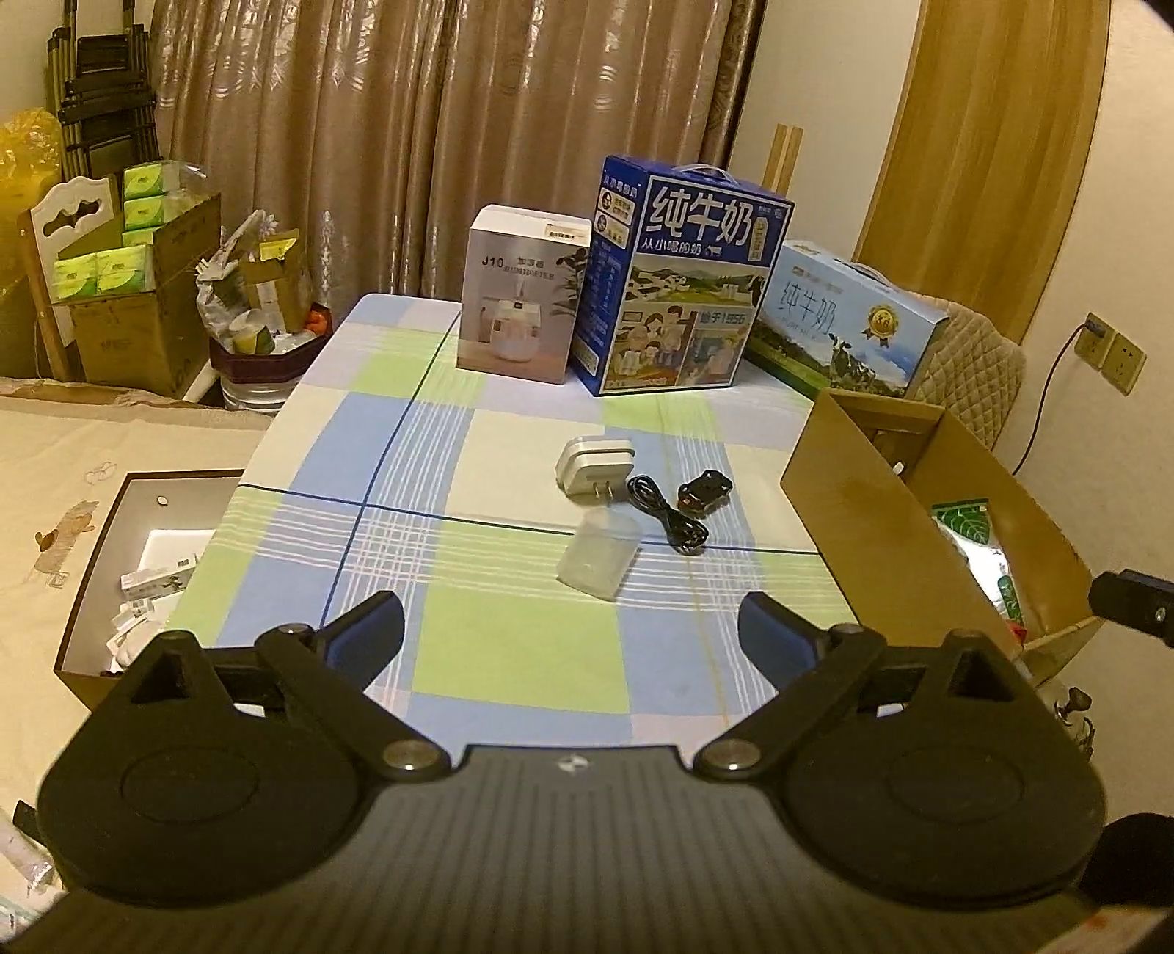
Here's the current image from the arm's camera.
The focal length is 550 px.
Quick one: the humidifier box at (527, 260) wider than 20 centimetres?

No.

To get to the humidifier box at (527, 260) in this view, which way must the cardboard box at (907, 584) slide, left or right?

Left.

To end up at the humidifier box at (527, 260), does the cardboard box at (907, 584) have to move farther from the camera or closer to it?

Farther.

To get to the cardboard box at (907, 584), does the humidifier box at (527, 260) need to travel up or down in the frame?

Down.

